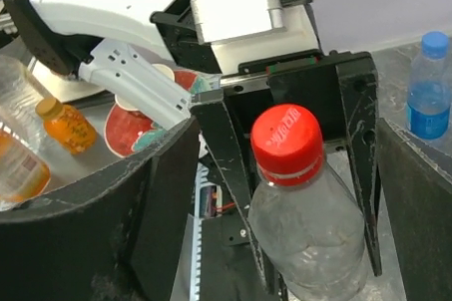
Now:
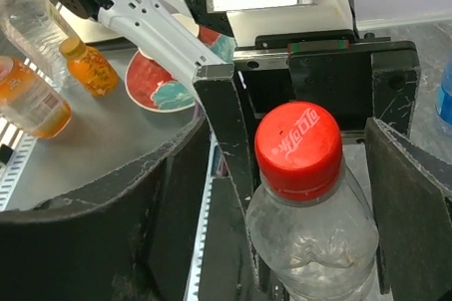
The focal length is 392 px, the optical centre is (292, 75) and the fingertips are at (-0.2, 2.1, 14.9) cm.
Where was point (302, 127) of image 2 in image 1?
[287, 123]
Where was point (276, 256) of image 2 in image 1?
[278, 245]
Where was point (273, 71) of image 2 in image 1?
[256, 92]
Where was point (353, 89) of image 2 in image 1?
[325, 100]
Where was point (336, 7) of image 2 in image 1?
[302, 31]
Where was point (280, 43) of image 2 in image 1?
[259, 67]
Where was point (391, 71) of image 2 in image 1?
[354, 76]
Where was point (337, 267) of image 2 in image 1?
[332, 246]
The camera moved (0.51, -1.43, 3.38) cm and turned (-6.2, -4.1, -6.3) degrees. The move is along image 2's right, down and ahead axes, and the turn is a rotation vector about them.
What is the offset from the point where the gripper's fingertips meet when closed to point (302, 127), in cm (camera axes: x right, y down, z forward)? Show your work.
Match in image 1: (287, 123)
Lens distortion: small
With the camera's turn undone = (287, 123) rotated by (6.2, 4.1, 6.3) degrees = (312, 81)
Shift in y = 81 - 127 = -46 px
Pixels from centre = 81 - 75 = 6 px
Depth = (focal length · move down - pixels from centre · move ahead) / shift = (392 · (-1.43) - 6 · 3.38) / (-46) = (-560.56 - 20.28) / (-46) = -580.84 / (-46) = 12.6 cm
Right of the camera = (x - centre x) · depth / focal length = (302 - 292) · 12.6 / 392 = 0.3 cm
Down from the camera = (y - centre y) · depth / focal length = (127 - 75) · 12.6 / 392 = 1.7 cm
Offset = (right, down, depth) - fingertips = (0.3, 1.7, 12.6) - (-0.2, 2.1, 14.9) = (0.5, -0.4, -2.3) cm
Between the fingers? no
